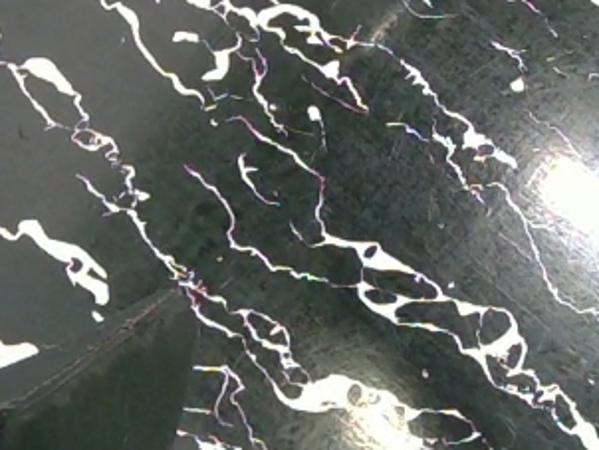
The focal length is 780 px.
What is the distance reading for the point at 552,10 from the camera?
328 millimetres

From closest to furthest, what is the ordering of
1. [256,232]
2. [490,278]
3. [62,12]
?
[490,278] < [256,232] < [62,12]

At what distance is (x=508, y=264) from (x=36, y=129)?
0.219 meters

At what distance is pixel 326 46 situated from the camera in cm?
34.6

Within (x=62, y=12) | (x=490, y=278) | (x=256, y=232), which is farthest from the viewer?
(x=62, y=12)

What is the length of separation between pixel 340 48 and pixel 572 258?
13.8cm

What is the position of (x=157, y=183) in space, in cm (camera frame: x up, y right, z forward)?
(1.9, -6.1, 35.7)

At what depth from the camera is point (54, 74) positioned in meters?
0.369

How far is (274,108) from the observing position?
13.74 inches

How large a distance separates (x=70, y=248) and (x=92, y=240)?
0.010 m

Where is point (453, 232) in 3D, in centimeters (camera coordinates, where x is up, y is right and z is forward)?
(-0.3, 6.7, 33.0)

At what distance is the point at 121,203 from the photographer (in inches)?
14.15

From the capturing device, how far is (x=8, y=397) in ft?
0.318

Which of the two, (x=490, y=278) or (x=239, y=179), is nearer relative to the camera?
(x=490, y=278)

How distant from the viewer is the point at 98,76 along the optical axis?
1.199 ft

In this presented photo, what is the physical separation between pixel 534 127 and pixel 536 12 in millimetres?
52

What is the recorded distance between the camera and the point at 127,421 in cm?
12.1

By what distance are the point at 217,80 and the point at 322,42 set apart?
0.163 feet

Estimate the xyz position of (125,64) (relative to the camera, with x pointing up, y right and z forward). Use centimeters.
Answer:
(7.2, -7.6, 36.3)

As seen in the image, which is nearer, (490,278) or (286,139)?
(490,278)

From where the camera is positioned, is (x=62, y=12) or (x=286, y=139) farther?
(x=62, y=12)

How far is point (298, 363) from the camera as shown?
0.340 metres

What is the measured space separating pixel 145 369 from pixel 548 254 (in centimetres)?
23.4
